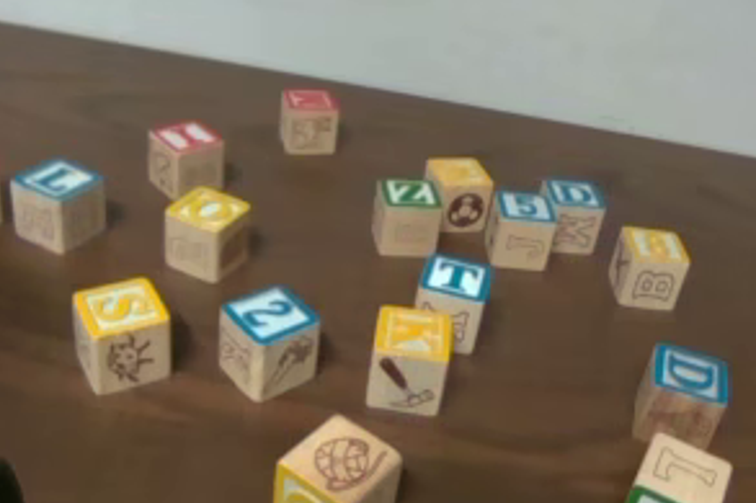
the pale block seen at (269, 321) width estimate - 4 cm.
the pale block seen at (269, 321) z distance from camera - 33 cm.
